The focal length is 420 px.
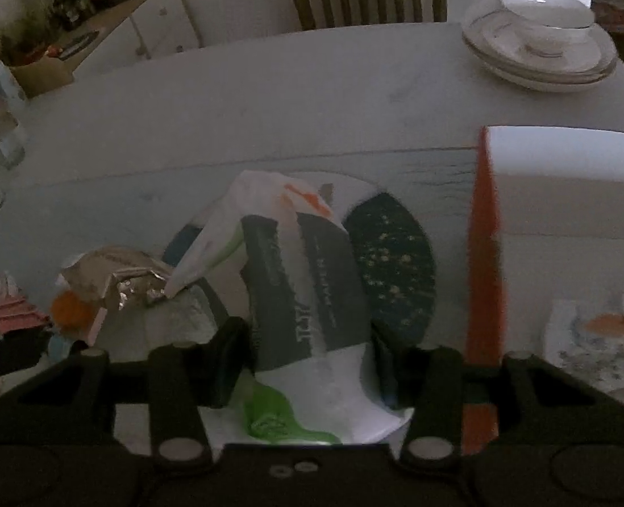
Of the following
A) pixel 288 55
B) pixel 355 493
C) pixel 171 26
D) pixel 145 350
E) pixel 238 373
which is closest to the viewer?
pixel 355 493

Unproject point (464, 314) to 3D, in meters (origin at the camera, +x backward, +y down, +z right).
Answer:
(-0.292, 0.045, 0.110)

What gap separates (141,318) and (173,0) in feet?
3.74

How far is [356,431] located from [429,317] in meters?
0.20

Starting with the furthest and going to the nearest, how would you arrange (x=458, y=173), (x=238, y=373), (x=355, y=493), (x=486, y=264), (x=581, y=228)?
(x=458, y=173), (x=581, y=228), (x=486, y=264), (x=238, y=373), (x=355, y=493)

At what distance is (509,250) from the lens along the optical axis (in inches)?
12.13

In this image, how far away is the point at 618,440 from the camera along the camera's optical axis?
51mm

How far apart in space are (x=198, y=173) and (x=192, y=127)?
0.10 meters

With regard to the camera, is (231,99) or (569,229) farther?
(231,99)

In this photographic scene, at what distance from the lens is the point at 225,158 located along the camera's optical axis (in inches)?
17.87

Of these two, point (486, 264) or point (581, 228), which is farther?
point (581, 228)

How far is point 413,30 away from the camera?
0.55 meters

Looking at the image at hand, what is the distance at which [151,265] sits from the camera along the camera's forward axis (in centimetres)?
34.6

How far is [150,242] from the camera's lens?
0.40 m

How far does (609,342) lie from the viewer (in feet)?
0.74

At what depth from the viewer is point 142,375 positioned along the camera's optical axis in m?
0.09

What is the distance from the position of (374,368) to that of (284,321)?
2.9 cm

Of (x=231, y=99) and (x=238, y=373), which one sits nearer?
(x=238, y=373)

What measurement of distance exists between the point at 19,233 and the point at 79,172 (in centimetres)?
12.1

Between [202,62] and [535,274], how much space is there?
0.58 m

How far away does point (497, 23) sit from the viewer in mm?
439

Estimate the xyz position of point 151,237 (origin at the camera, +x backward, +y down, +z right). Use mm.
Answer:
(-406, -15, -161)

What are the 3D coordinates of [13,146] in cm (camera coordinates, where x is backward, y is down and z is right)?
(-59.5, -18.0, -52.5)
